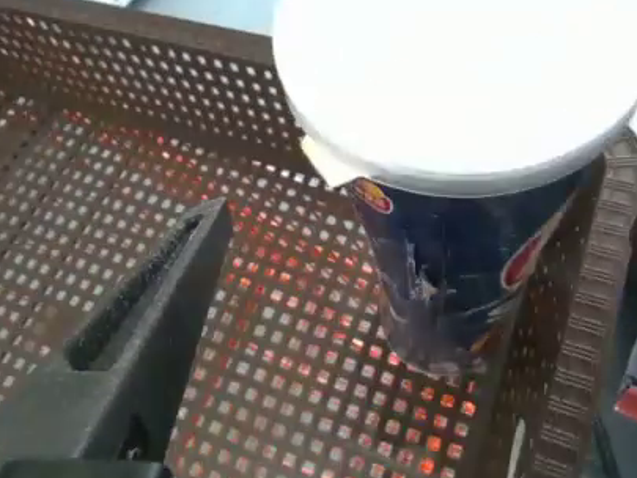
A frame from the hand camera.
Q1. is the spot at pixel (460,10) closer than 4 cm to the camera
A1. No.

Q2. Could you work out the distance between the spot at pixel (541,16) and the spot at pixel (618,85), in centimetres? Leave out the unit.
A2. 1.9

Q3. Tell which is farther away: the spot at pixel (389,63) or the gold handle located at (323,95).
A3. Not in view.

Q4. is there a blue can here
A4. Yes.

